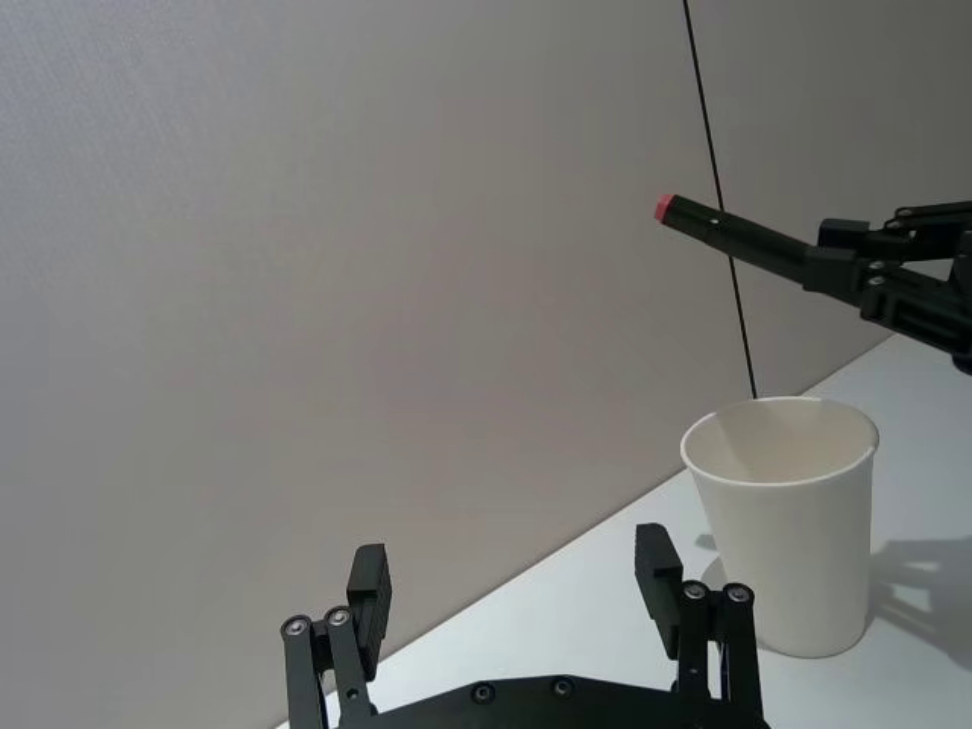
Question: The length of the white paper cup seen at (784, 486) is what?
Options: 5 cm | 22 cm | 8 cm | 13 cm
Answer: 13 cm

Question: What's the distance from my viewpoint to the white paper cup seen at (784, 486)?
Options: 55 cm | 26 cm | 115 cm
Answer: 26 cm

